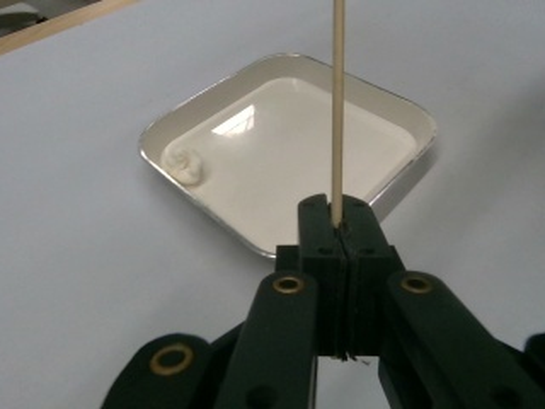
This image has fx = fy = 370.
**Question:** Please report the distance between the lens and the spot at (157,309).
A. 39 cm
B. 9 cm
C. 82 cm
D. 18 cm
**Answer:** D. 18 cm

**Question:** Which of the spot at (75,144) or the spot at (133,270) is the shorter distance from the camera?
A. the spot at (75,144)
B. the spot at (133,270)
**Answer:** B. the spot at (133,270)

**Question:** am i right that the spot at (295,135) is further from camera than the spot at (142,89)
A. No
B. Yes
**Answer:** A. No

**Question:** Along the viewing direction, how far away is the spot at (16,264)?
A. 14 cm
B. 21 cm
**Answer:** B. 21 cm

**Question:** What is the distance between the camera and the spot at (247,270)?
A. 35 cm
B. 19 cm
**Answer:** B. 19 cm

**Question:** If you stretched a string from the spot at (75,144) straight to the spot at (16,264), how long would it be?
A. 18 cm
B. 10 cm
C. 6 cm
**Answer:** B. 10 cm

